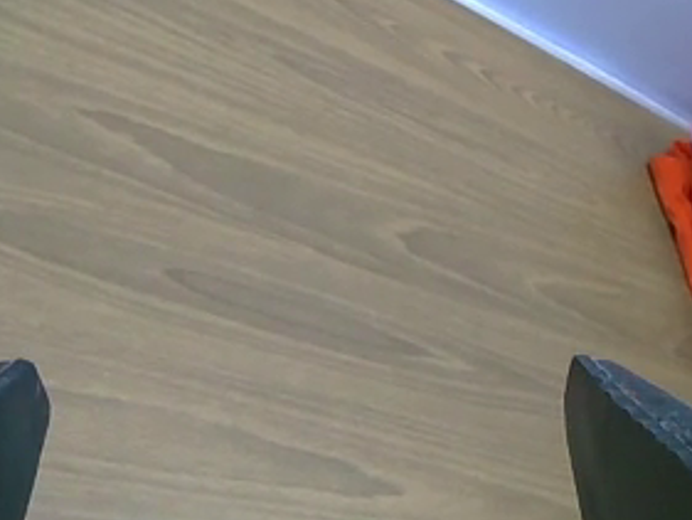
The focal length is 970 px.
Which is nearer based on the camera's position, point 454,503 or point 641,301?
point 454,503

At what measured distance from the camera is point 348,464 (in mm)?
445

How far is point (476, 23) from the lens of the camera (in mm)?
714

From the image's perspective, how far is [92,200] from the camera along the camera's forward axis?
429 millimetres

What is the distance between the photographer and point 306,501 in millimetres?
421

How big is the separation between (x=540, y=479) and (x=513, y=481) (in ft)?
0.071

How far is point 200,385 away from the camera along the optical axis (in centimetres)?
41.6

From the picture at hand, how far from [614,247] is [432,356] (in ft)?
0.746

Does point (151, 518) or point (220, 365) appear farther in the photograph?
point (220, 365)

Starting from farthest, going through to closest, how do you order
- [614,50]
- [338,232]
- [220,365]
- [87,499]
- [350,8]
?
[614,50] → [350,8] → [338,232] → [220,365] → [87,499]

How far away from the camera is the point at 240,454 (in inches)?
16.20

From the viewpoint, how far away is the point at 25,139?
1.388ft

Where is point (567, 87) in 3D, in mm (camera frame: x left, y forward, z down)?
(-172, 750, -133)

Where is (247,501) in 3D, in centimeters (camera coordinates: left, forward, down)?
(4.1, 40.3, 10.2)

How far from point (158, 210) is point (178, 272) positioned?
3.2 centimetres

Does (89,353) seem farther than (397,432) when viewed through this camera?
No

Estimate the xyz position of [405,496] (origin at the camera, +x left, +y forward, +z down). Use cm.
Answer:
(-2.8, 45.5, 11.2)

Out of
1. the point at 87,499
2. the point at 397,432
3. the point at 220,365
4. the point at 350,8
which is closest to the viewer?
the point at 87,499

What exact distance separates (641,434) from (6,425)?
8.6 centimetres

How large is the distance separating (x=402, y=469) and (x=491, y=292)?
14.8 cm

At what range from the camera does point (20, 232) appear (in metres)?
0.400

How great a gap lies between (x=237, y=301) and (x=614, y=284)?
1.018 feet

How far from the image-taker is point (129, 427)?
38.6 centimetres
